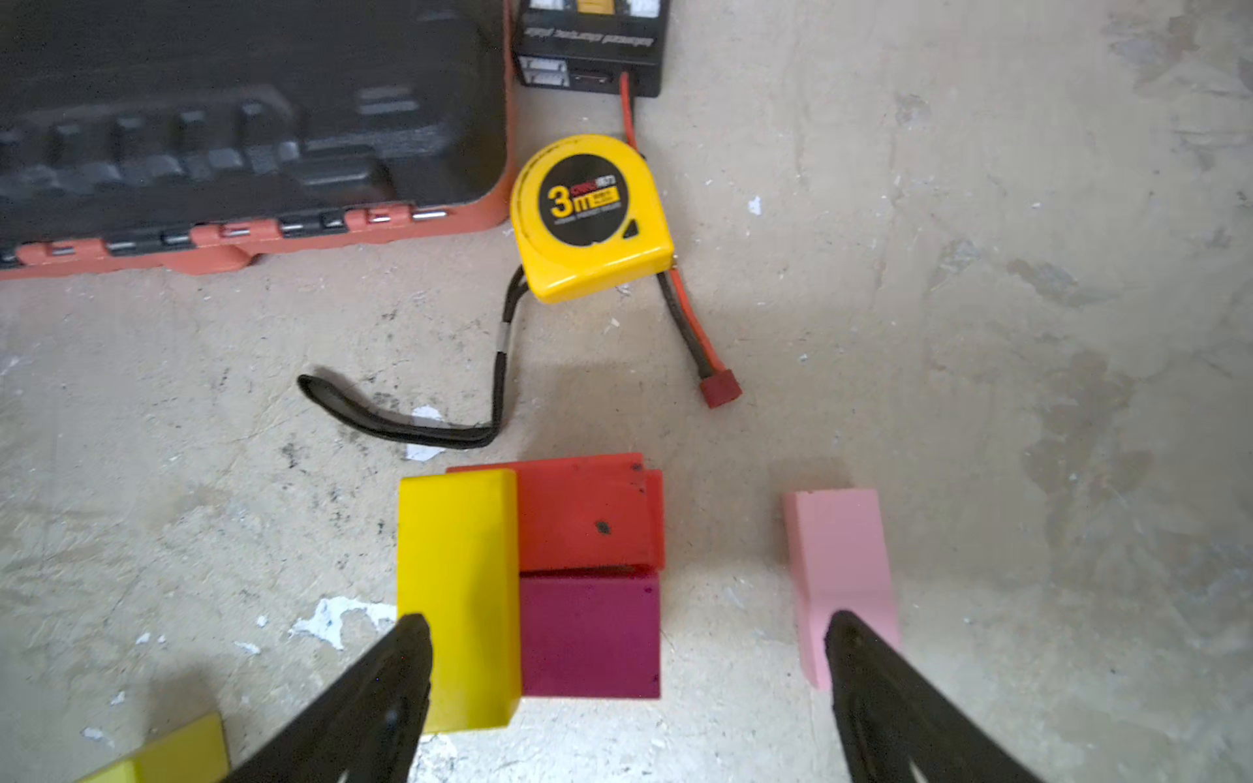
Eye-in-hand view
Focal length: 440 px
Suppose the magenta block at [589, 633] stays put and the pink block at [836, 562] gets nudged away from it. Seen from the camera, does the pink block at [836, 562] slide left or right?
Right.

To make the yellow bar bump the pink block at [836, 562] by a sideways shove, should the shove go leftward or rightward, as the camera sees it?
Rightward.

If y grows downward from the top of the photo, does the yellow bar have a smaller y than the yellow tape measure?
No.

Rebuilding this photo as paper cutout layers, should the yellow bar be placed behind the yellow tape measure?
No.

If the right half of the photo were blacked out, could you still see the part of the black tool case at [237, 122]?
Yes.

